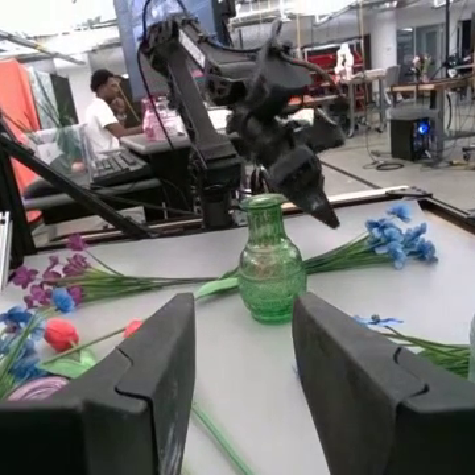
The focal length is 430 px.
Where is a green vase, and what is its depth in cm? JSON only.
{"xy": [272, 275], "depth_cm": 45.1}
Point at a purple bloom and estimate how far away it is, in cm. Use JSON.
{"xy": [27, 275], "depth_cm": 62.9}
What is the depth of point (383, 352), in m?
0.073
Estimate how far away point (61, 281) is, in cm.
61.3
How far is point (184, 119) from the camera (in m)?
0.748
